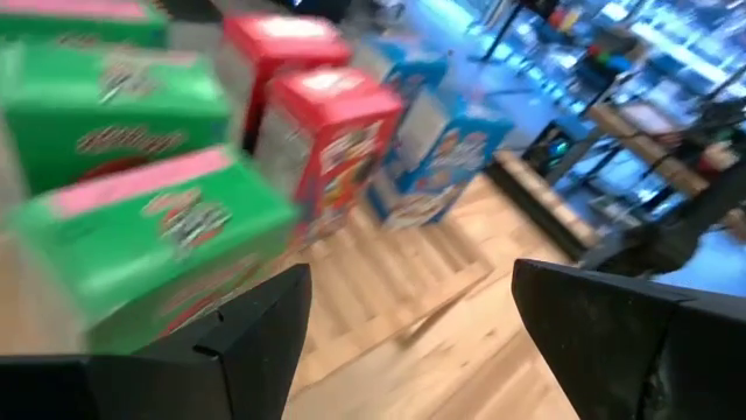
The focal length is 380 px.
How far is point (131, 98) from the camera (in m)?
0.134
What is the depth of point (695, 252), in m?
0.627
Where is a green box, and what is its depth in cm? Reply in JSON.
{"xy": [110, 110], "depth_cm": 12.8}
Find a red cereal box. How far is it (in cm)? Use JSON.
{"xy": [273, 44], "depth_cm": 21.0}
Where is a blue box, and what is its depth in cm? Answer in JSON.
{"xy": [455, 128], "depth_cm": 26.6}
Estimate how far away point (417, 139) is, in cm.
28.1
